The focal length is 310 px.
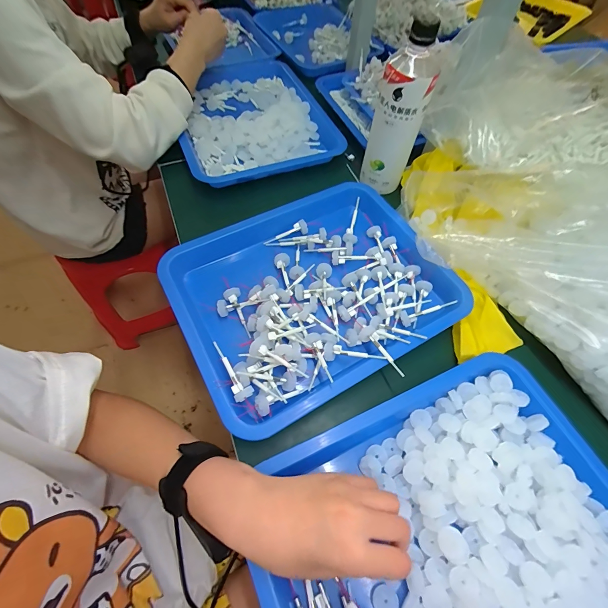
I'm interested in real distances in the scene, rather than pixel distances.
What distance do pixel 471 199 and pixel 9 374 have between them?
545 millimetres

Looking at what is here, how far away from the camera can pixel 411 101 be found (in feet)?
1.295

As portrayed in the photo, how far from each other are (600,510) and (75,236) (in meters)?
0.920

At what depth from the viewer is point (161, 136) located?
495 mm

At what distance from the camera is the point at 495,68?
0.472 m

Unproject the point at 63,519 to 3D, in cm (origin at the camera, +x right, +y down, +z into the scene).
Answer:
(-19.8, 17.7, 25.7)

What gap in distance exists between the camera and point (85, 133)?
46.0 cm

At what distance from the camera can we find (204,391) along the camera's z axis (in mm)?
1067

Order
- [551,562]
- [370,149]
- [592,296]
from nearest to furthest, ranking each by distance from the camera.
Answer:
[551,562], [592,296], [370,149]

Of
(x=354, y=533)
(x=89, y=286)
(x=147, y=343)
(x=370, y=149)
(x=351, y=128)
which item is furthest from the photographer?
(x=147, y=343)

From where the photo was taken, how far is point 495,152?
34.6 centimetres

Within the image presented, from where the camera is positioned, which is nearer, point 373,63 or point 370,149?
point 370,149

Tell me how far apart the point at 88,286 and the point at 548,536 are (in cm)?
110.9

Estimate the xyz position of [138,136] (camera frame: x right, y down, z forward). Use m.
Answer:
(-0.253, -0.255, 0.479)

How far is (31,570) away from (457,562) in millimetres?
326

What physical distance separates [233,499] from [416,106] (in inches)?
18.84

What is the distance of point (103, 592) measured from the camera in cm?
30.3

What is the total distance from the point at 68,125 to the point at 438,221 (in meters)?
0.540

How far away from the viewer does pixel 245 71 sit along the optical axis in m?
0.668

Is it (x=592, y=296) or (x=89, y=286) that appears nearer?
(x=592, y=296)

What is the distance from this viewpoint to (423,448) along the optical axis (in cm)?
30.0

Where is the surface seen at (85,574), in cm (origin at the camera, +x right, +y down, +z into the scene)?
(-18.8, 23.2, 26.9)

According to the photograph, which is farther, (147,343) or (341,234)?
(147,343)
